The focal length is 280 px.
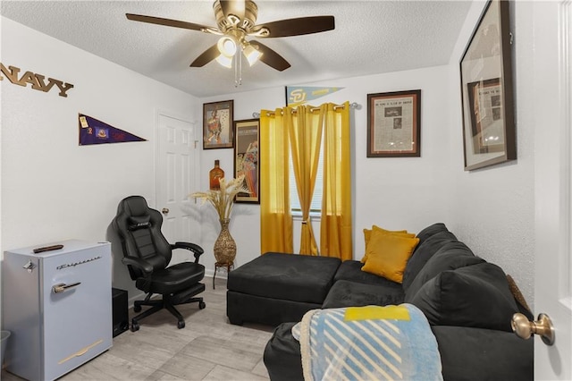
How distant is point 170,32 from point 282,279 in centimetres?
234

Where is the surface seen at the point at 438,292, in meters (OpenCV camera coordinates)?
(0.58, 0.39, 1.06)

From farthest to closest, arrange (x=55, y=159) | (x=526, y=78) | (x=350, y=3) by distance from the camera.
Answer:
1. (x=55, y=159)
2. (x=350, y=3)
3. (x=526, y=78)

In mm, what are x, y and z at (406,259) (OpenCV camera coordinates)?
(1060, 611, 2449)

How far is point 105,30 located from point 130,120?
102cm

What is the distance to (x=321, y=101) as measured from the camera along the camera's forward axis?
3.47 metres

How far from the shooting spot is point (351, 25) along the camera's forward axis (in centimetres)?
222

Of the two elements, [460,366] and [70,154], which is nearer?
[460,366]

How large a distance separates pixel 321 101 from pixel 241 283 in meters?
2.33

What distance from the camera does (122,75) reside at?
9.95ft

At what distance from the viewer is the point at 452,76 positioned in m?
2.73

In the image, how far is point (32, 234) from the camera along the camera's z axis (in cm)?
226

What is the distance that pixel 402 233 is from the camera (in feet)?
9.10

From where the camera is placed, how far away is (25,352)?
1.95 metres

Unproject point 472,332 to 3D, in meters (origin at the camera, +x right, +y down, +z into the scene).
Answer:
(0.64, 0.49, 0.96)

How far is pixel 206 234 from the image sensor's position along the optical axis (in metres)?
4.12

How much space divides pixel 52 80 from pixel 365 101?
10.1ft

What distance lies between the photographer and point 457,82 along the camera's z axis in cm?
253

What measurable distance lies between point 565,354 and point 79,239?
3.25 metres

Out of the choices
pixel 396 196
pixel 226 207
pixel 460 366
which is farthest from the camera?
pixel 226 207

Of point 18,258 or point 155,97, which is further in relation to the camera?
point 155,97

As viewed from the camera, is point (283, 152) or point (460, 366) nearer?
point (460, 366)

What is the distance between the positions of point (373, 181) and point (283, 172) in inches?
43.0
